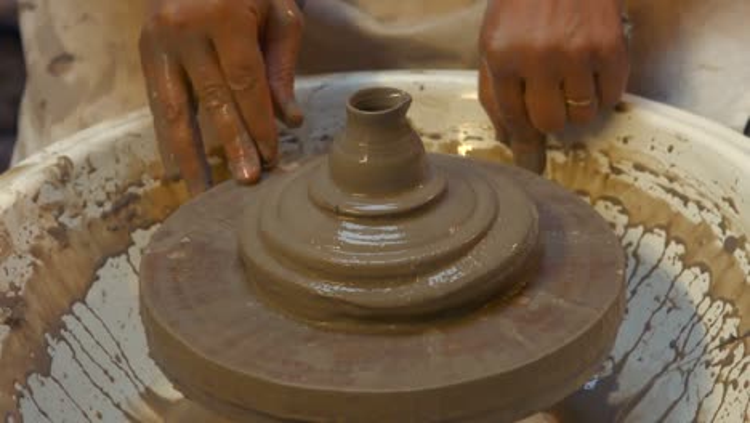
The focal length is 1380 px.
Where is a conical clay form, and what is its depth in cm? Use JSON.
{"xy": [385, 226], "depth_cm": 86.3}
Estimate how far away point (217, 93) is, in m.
1.080
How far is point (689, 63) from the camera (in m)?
1.262
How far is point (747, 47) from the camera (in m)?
1.256
